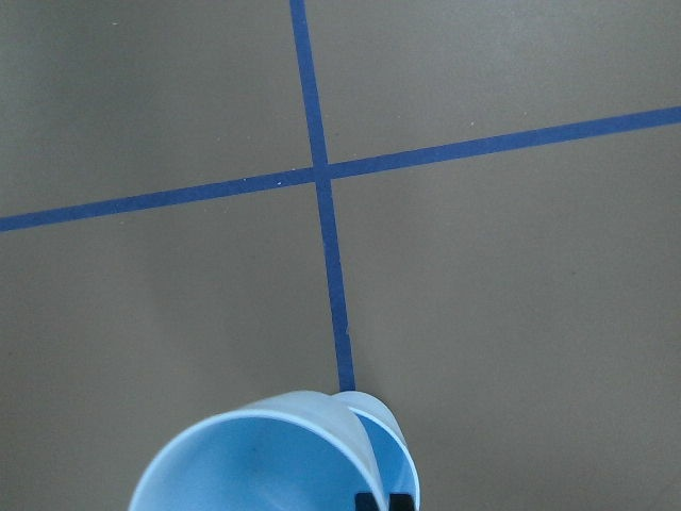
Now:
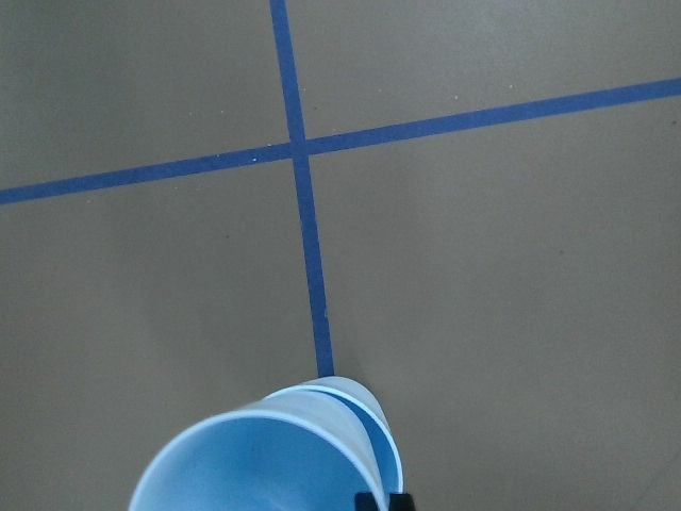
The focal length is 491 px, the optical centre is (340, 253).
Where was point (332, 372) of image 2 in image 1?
[353, 387]
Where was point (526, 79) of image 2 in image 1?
[540, 106]
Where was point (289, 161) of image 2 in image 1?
[313, 184]
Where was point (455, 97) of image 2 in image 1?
[472, 123]
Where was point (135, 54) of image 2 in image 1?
[166, 82]
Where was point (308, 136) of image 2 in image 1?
[330, 161]
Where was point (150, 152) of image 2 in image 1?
[180, 176]
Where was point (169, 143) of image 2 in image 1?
[198, 167]
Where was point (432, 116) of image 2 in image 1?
[449, 142]
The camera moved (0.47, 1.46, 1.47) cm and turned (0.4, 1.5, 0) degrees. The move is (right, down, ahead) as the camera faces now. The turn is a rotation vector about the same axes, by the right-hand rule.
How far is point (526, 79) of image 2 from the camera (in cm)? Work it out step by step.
Match in image 1: (540, 106)
Lens distortion: small
With the camera's turn undone = (540, 106) rotated by (-0.4, -1.5, 0) degrees = (525, 111)
Disparity in y = 111 - 79 = 32 px
Pixels from centre = 111 - 253 = -142 px
Depth = (focal length * move down - pixels from centre * move ahead) / disparity = (491 * 1.46 - (-142) * 1.47) / 32 = (716.86 - (-208.74)) / 32 = 925.6 / 32 = 28.9 cm
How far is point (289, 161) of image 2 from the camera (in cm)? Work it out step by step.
Match in image 1: (313, 184)
Lens distortion: small
With the camera's turn undone = (313, 184) rotated by (-0.4, -1.5, 0) degrees = (300, 187)
Disparity in y = 187 - 161 = 26 px
Pixels from centre = 187 - 253 = -66 px
Depth = (focal length * move down - pixels from centre * move ahead) / disparity = (491 * 1.46 - (-66) * 1.47) / 26 = (716.86 - (-97.02)) / 26 = 813.88 / 26 = 31.3 cm
